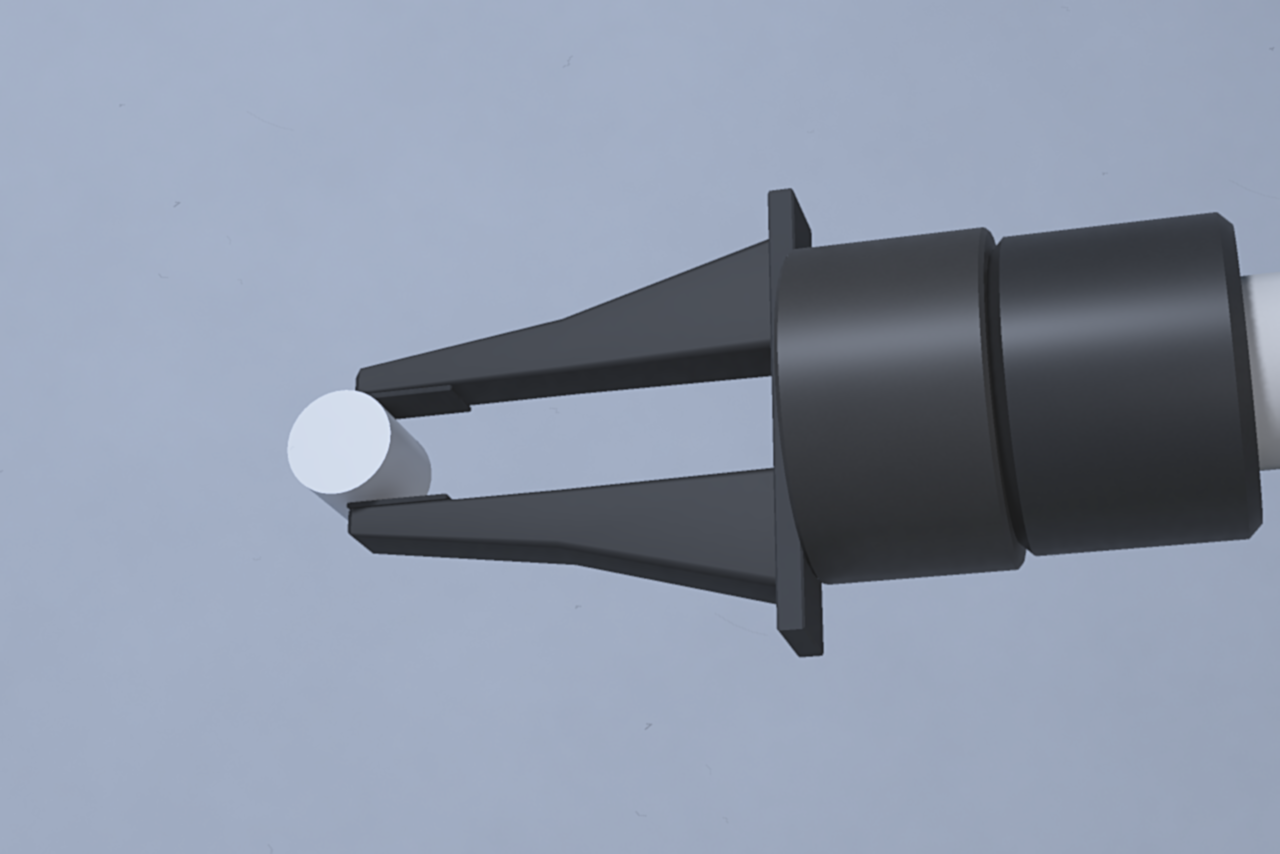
Prompt: the cylinder at (x=356, y=452) further than 890mm from cam
1) Yes 2) No
Response: 2) No

Prompt: what is distance of the surface at (x=270, y=270) to the camera
1) 814mm 2) 1749mm 3) 379mm
Response: 1) 814mm

Prompt: camera distance: the surface at (x=675, y=513) less than the surface at (x=177, y=497)?
1) No 2) Yes
Response: 2) Yes

Prompt: how far away is the surface at (x=675, y=371) from the camera in this shot
1) 494mm 2) 113mm 3) 1032mm 4) 236mm
Response: 1) 494mm

Prompt: Could you estimate how much farther the surface at (x=236, y=511) is from the camera than the surface at (x=849, y=316)?
1) 226mm 2) 329mm
Response: 2) 329mm

Prompt: Can you tell how far the surface at (x=1209, y=527) is from the camera?
1) 903mm 2) 445mm
Response: 2) 445mm

Prompt: what's the real distance the cylinder at (x=356, y=452) to the surface at (x=236, y=511)
1) 294mm 2) 145mm
Response: 1) 294mm

